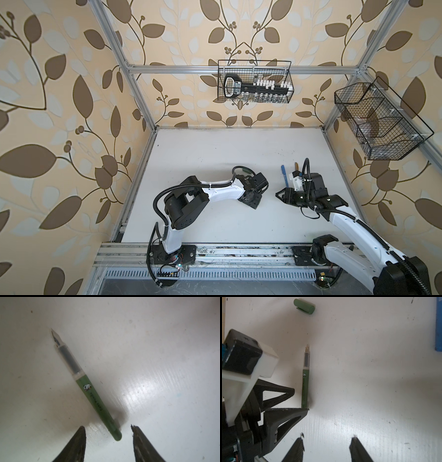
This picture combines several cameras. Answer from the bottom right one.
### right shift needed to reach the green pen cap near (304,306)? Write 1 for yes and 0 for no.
0

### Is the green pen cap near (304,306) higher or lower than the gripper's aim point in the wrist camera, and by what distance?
Up 104 mm

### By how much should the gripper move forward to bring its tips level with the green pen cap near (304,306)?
201 mm

